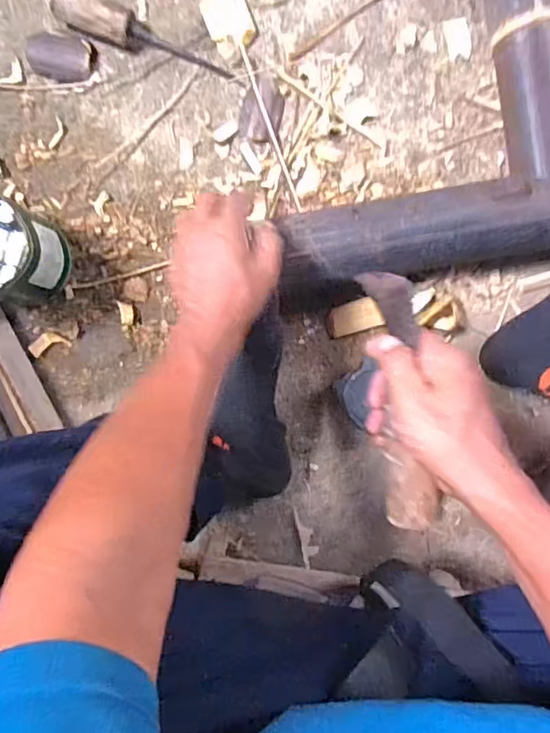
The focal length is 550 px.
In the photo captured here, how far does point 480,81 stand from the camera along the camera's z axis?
2.066ft

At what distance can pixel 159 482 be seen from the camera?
0.312 metres

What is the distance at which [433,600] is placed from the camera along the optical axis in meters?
0.401

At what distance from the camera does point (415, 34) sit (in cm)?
62.6

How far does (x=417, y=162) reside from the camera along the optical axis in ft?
2.075

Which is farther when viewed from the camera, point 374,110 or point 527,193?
point 374,110

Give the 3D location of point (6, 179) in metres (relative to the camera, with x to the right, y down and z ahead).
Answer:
(-0.298, -0.207, 0.625)

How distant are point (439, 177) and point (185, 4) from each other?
34.1 centimetres

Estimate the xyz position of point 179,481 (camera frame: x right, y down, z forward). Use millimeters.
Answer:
(-58, 71, 335)

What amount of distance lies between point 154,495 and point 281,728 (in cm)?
13.1

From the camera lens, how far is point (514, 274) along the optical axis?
634 mm

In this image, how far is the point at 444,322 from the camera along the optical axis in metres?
0.629

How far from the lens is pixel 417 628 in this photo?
38.4 centimetres

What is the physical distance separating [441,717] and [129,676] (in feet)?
0.546

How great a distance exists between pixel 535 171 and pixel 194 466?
18.29 inches

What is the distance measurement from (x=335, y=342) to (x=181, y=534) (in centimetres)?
35.5

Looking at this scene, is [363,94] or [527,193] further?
[363,94]

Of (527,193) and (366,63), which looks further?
(366,63)

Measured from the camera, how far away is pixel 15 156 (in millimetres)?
626

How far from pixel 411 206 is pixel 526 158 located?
13.7cm

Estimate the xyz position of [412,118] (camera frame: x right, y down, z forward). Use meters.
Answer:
(0.157, -0.279, 0.633)
